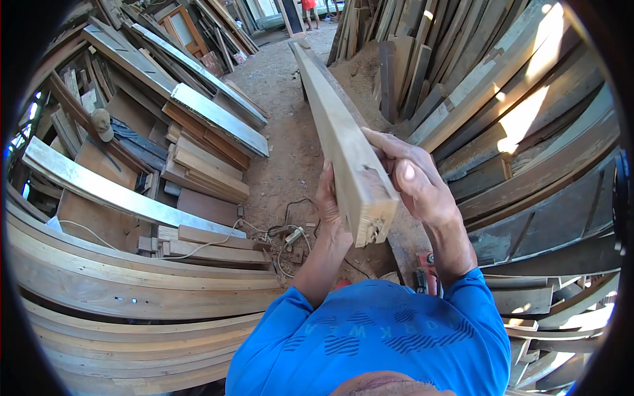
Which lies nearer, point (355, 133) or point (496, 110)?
point (355, 133)

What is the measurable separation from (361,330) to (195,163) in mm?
1622

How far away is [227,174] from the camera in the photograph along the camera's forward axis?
1730mm

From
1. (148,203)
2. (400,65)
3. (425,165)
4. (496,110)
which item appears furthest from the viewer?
(400,65)

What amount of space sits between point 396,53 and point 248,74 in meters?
2.95

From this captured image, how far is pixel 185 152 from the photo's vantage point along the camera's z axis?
53.44 inches

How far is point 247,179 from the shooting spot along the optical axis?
1.96 meters

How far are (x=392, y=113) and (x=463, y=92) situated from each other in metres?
0.78

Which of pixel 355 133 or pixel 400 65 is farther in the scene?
pixel 400 65

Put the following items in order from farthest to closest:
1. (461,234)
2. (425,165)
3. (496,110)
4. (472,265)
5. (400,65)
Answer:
(400,65) → (496,110) → (472,265) → (461,234) → (425,165)

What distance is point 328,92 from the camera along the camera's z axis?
1.175 feet

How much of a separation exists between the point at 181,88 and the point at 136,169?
761 mm

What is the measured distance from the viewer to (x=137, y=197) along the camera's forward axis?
1.01 metres

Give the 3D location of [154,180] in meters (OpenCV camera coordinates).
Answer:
(-1.320, -0.173, 1.255)

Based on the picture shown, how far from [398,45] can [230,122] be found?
5.270ft

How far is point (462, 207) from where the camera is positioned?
3.135 ft

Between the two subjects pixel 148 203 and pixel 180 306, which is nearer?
pixel 180 306

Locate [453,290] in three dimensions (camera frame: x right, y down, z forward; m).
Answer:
(0.241, 0.158, 0.276)

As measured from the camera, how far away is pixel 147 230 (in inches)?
40.44

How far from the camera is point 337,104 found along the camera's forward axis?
0.31 metres

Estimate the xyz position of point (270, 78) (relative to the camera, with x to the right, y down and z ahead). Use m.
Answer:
(-0.766, -2.005, 2.837)

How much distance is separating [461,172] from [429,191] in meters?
0.99

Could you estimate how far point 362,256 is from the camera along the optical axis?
1.45m
